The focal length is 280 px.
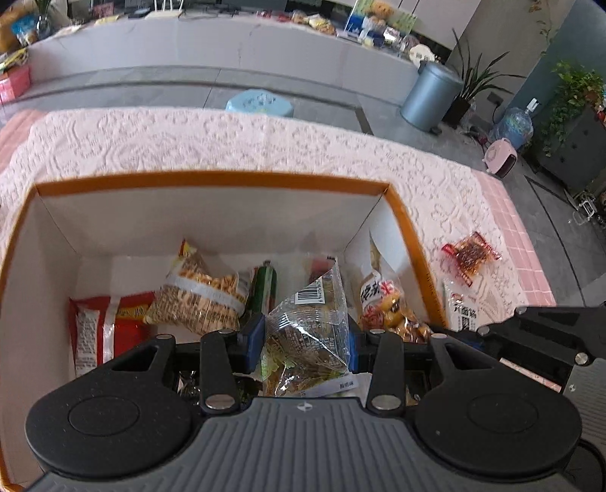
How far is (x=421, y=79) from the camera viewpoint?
4.139 ft

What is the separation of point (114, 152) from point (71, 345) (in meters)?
0.257

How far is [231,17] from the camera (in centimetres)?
105.1

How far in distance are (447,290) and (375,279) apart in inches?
8.27

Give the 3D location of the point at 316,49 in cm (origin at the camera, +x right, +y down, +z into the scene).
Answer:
(6.2, -107.8, 121.0)

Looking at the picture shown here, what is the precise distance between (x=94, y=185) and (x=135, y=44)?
1569mm

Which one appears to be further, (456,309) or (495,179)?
(495,179)

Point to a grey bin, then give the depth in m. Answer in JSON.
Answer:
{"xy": [430, 95], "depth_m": 1.265}

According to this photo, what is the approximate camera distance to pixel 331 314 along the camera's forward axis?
14.2 centimetres

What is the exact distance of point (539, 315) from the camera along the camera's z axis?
0.113 meters

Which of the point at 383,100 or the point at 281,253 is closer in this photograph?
the point at 281,253

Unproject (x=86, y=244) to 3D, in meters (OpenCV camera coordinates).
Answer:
(-0.197, -0.008, 0.201)

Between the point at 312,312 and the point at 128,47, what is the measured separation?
5.679ft

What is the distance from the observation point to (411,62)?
4.213 feet

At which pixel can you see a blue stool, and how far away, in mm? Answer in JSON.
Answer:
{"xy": [259, 103], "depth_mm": 873}

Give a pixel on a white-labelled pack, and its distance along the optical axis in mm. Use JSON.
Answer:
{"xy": [460, 309], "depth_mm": 312}

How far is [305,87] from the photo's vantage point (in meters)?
1.331

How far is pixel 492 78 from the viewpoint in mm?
1362

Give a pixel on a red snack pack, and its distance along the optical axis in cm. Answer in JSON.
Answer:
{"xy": [469, 256], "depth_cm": 36.5}

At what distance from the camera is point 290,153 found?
38.4 centimetres

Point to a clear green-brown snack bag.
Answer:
(306, 329)

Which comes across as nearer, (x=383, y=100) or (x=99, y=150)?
(x=99, y=150)

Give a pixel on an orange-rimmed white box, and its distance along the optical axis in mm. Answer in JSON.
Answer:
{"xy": [211, 177], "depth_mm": 181}
